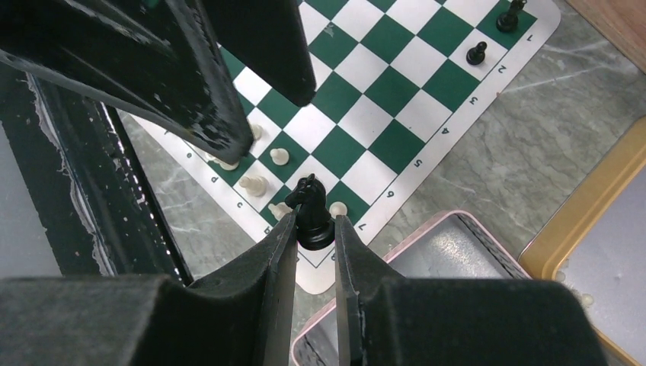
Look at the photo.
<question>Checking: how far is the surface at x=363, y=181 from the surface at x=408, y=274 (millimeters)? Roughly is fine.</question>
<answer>89 millimeters</answer>
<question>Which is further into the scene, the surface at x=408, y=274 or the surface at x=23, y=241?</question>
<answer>the surface at x=23, y=241</answer>
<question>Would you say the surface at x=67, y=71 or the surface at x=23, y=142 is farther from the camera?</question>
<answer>the surface at x=23, y=142</answer>
